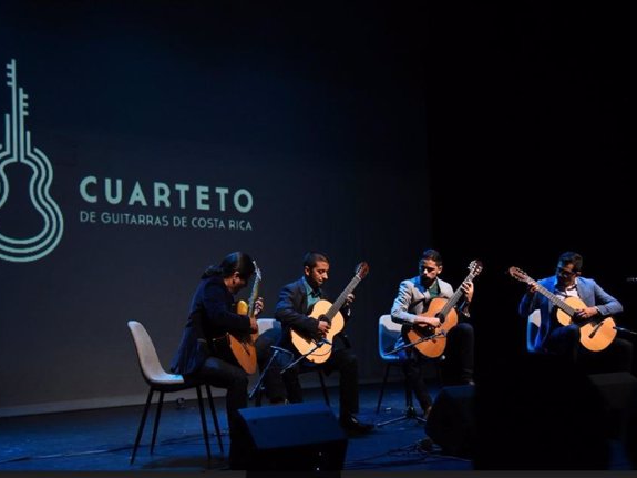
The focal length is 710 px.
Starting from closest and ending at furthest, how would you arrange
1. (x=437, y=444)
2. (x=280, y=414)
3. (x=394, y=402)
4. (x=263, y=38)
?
(x=280, y=414)
(x=437, y=444)
(x=394, y=402)
(x=263, y=38)

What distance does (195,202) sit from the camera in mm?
7197

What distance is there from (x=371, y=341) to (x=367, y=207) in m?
1.53

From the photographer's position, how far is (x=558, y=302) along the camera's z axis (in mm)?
5648

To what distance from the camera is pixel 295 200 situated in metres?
7.83

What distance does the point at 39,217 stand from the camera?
251 inches

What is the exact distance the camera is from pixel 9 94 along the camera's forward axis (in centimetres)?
631

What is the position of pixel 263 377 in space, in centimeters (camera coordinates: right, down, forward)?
(-35, 89, 456)

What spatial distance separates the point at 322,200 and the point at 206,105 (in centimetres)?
167

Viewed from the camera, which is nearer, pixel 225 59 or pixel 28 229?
pixel 28 229

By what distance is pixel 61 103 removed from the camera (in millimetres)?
6553

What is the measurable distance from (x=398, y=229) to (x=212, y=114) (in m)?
2.61

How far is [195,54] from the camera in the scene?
24.1 feet

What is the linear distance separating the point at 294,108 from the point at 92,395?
369 centimetres

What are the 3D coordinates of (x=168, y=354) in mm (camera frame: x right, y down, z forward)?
(-1467, 1130, 6959)

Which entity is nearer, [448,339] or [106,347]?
[448,339]

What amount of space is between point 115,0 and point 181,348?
167 inches

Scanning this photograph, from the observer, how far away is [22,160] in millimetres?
6329

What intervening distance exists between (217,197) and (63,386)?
2358 millimetres

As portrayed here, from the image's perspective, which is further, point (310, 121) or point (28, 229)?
point (310, 121)

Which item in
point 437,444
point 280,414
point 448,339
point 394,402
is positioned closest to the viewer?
point 280,414

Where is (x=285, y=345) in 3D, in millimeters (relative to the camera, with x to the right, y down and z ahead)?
(-239, 765, 5128)

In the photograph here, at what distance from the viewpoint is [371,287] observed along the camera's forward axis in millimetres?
8220
